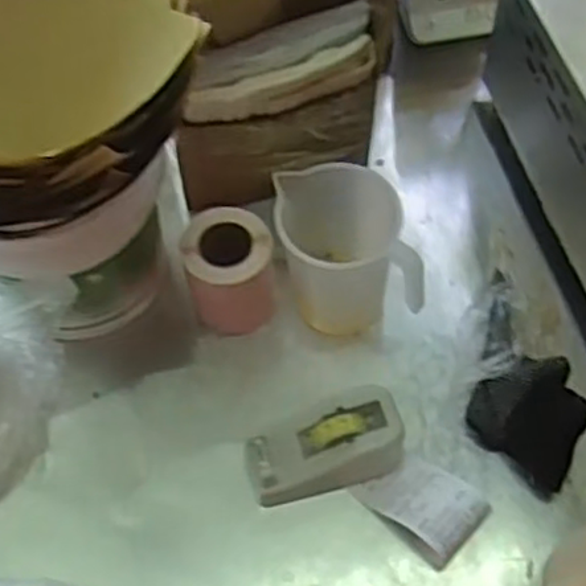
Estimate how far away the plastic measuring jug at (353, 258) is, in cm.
66.2
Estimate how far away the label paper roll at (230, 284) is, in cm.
66.2
